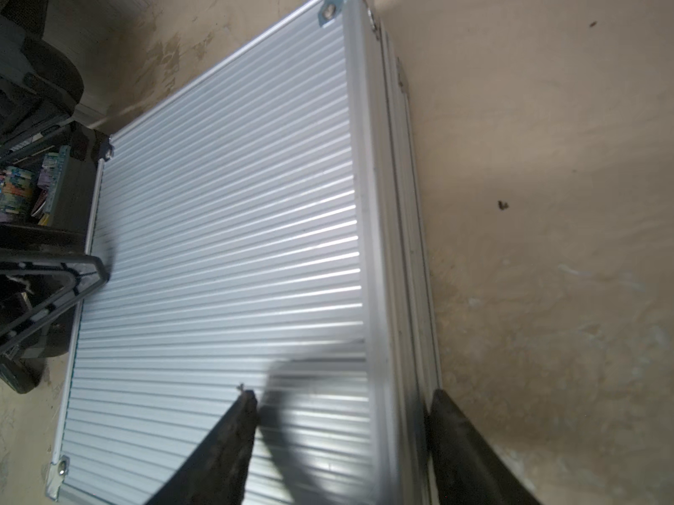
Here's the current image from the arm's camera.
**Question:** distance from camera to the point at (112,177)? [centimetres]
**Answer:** 19.2 cm

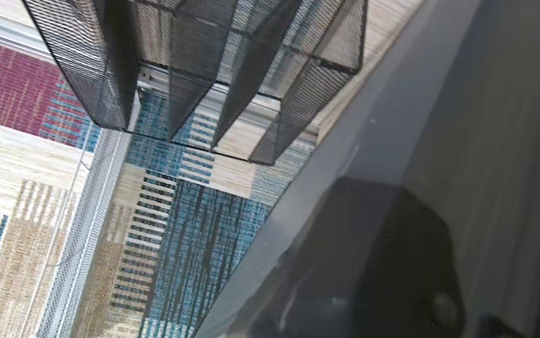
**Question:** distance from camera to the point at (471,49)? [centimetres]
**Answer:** 11.1 cm

